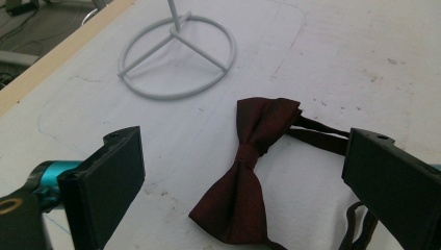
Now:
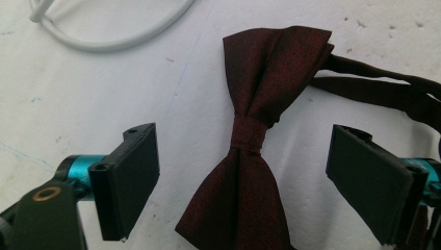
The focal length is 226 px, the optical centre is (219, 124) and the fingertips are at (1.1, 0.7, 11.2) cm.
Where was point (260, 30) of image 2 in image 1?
[260, 98]
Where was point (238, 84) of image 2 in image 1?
[243, 126]
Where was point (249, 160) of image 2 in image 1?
[246, 172]
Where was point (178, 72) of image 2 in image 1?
[205, 117]
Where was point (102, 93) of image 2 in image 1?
[152, 124]
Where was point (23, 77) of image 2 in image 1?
[101, 108]
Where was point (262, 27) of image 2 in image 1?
[262, 97]
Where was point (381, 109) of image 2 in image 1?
[333, 155]
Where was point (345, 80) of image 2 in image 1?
[310, 133]
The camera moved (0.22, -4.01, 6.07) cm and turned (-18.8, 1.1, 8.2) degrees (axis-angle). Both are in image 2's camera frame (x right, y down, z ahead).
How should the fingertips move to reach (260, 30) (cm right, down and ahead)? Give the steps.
In image 1: (260, 98)
Lens distortion: small
Corrected for the turn = (260, 98) rotated by (18.8, -1.1, -8.2) degrees = (249, 11)
Shift in y = 11 - 30 = -19 px
Pixels from centre = 11 - 124 = -113 px
Depth = (focal length * move down - pixels from centre * move ahead) / shift = (226 * (-4.01) - (-113) * 6.07) / (-19) = (-906.26 - (-685.91)) / (-19) = -220.35 / (-19) = 11.6 cm
Right of the camera = (x - centre x) * depth / focal length = (260 - 219) * 11.6 / 226 = 2.1 cm
Down from the camera = (y - centre y) * depth / focal length = (30 - 124) * 11.6 / 226 = -4.8 cm
Offset = (right, down, depth) - fingertips = (2.1, -4.8, 11.6) - (1.1, 0.7, 11.2) = (1.0, -5.5, 0.4) cm
Would the fingertips close on that exact spot? no
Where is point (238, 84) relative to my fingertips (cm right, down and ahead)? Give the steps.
In image 1: (243, 126)
Lens distortion: small
Corrected for the turn = (243, 126) rotated by (18.8, -1.1, -8.2) degrees = (234, 46)
Shift in y = 46 - 84 = -38 px
Pixels from centre = 46 - 124 = -78 px
Depth = (focal length * move down - pixels from centre * move ahead) / shift = (226 * (-4.01) - (-78) * 6.07) / (-38) = (-906.26 - (-473.46)) / (-38) = -432.8 / (-38) = 11.4 cm
Right of the camera = (x - centre x) * depth / focal length = (238 - 219) * 11.4 / 226 = 1.0 cm
Down from the camera = (y - centre y) * depth / focal length = (84 - 124) * 11.4 / 226 = -2.0 cm
Offset = (right, down, depth) - fingertips = (1.0, -2.0, 11.4) - (1.1, 0.7, 11.2) = (-0.1, -2.7, 0.2) cm
Would the fingertips close on that exact spot? no
